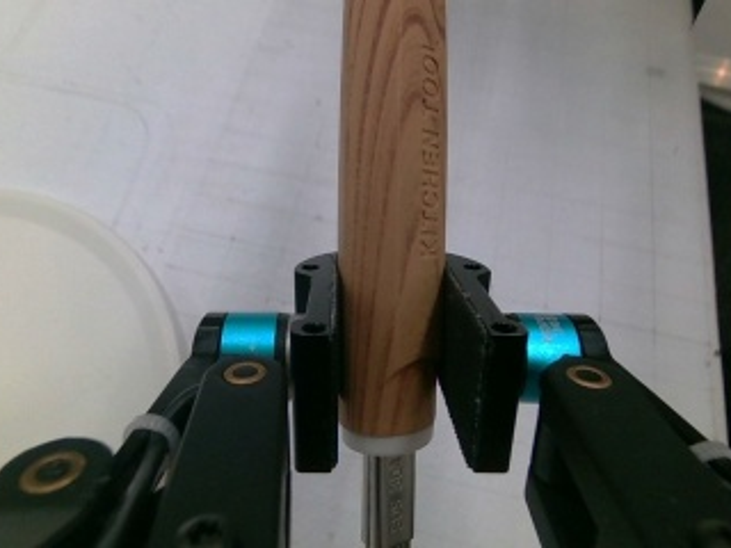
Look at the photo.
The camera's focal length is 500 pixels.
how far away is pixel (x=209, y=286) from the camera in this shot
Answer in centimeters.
21.6 cm
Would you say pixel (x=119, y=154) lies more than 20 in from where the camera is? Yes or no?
No
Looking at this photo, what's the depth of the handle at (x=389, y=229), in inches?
3.1 in
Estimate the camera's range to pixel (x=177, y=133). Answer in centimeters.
24.9 cm
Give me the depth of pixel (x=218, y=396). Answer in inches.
2.4 in
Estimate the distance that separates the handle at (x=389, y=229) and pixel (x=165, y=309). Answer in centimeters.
14.9 cm
